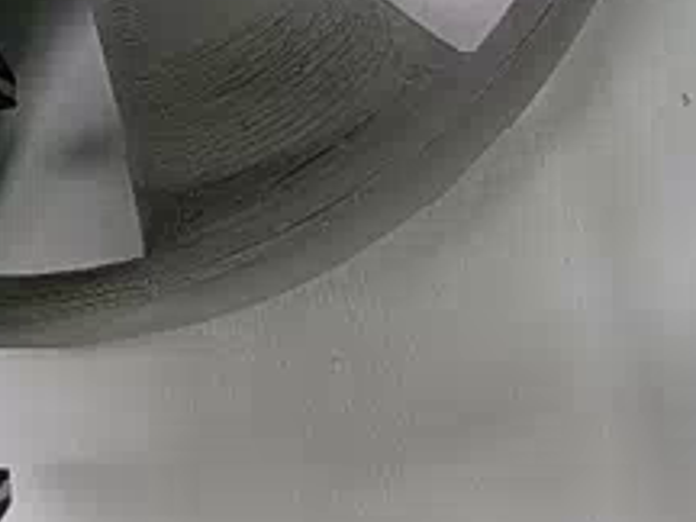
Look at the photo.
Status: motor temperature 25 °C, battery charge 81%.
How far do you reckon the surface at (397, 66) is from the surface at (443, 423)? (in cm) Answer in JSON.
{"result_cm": 9.2}
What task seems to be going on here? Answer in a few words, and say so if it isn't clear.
Unclear, perhaps handling a round object
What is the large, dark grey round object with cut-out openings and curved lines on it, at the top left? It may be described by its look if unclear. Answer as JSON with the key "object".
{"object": "round disc-like object, possibly a reel or wheel"}
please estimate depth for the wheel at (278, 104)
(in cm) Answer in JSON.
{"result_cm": 17.1}
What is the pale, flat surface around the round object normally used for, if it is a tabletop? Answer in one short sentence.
A tabletop is normally used for putting things on.
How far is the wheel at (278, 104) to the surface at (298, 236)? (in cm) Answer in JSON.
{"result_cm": 4.1}
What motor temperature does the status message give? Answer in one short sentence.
The motor temperature is 25 °C.
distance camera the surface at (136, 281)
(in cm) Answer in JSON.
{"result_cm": 14.3}
